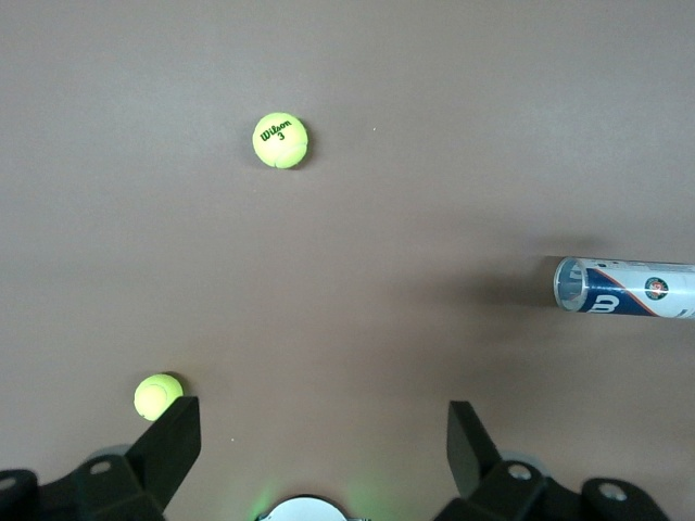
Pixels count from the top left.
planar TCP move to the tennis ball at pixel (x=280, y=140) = 76 millimeters left and 183 millimeters up.
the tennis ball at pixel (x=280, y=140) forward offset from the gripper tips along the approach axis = 366 millimeters.
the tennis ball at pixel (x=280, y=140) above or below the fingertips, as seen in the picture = Above.
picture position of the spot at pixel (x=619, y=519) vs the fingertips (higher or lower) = Lower.
